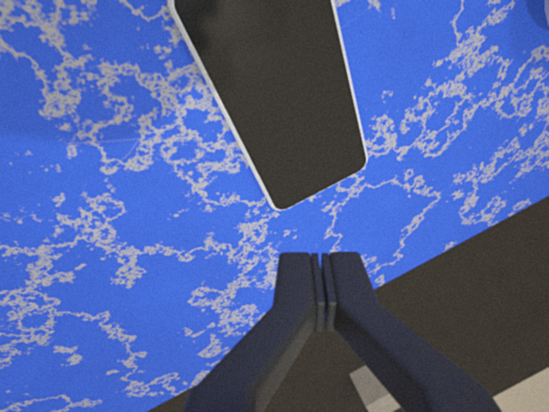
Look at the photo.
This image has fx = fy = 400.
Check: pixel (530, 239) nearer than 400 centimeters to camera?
yes
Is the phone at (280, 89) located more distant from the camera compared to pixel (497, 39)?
no
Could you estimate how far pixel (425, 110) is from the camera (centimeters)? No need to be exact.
about 25 centimeters
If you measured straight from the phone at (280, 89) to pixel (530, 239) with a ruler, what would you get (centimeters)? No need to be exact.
about 227 centimeters
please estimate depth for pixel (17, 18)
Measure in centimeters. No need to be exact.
about 15 centimeters
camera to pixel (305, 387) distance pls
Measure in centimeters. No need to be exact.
about 225 centimeters
